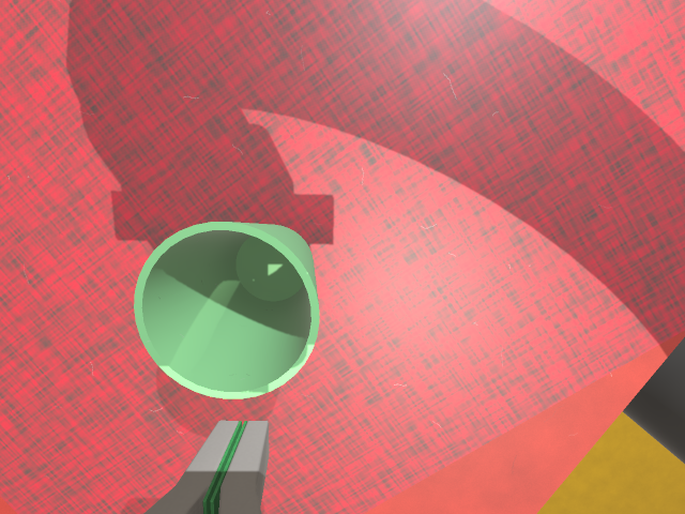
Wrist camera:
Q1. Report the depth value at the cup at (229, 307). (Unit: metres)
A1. About 0.194 m.

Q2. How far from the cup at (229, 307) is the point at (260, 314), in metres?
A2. About 0.017 m.

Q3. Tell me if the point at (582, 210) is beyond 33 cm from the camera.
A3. No.

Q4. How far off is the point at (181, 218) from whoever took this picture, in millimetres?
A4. About 214 mm.

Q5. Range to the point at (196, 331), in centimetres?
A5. About 16.4 cm.

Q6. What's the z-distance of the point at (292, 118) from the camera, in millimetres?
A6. About 202 mm.

